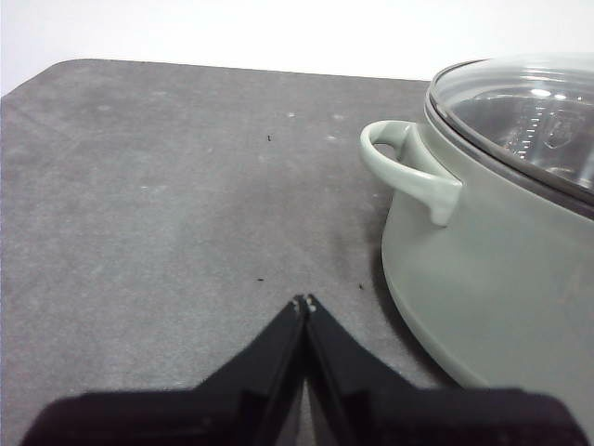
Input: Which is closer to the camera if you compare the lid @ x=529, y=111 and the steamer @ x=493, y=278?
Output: the steamer
